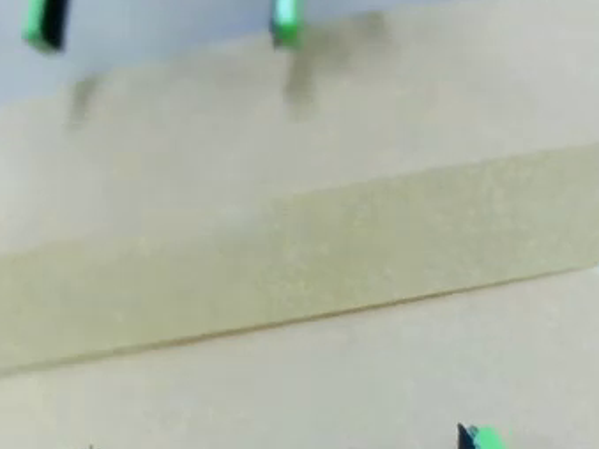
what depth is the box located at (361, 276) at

18.9 centimetres, roughly.

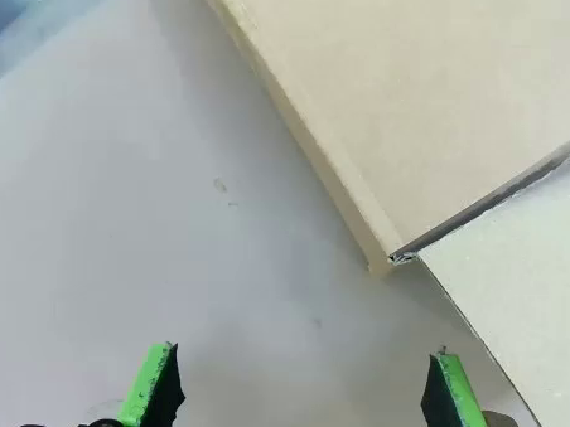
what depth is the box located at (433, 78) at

13.2 centimetres, roughly.

